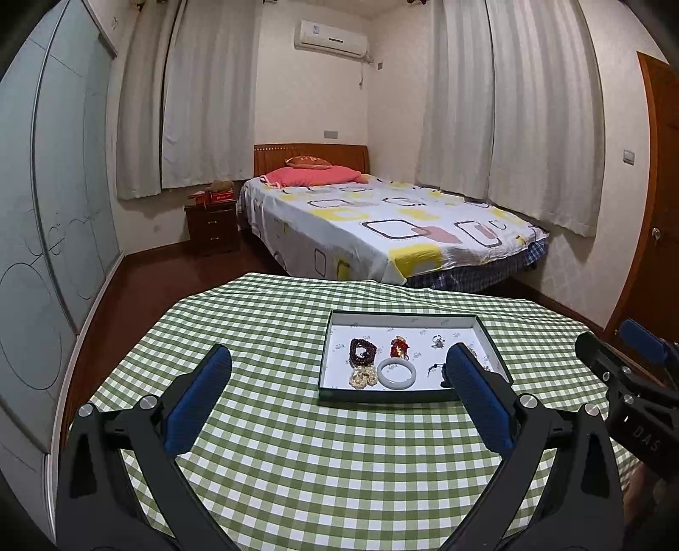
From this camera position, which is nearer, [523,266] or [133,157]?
[523,266]

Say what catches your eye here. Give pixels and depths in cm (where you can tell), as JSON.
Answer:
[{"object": "round table", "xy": [297, 445], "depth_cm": 30.0}, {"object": "bed", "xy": [382, 229], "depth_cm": 97.4}, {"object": "red charm", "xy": [399, 346], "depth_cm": 49.1}, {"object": "pale jade bangle", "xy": [397, 372]}, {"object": "dark bead bracelet", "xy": [362, 352]}, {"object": "shallow dark-rimmed tray", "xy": [408, 397], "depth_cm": 36.1}]

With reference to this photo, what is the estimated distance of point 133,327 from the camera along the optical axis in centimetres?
119.5

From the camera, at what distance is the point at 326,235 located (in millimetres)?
1029

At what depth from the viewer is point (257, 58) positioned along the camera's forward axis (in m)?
1.77

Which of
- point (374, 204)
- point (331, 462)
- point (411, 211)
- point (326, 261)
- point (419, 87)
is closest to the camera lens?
point (331, 462)

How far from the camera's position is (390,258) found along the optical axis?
29.41 inches

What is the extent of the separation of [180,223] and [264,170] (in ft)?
3.24

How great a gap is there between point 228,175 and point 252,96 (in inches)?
31.80

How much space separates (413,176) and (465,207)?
3.195 ft

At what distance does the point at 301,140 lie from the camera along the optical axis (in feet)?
8.29

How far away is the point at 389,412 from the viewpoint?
0.36 meters

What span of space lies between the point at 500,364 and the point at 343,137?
2939mm

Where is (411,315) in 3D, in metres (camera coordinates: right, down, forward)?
(0.151, 0.091, 0.541)

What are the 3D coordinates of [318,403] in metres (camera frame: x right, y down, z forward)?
(-0.033, 0.203, 0.371)

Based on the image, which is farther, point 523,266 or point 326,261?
point 523,266

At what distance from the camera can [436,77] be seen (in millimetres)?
1690

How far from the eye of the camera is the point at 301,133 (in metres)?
2.49
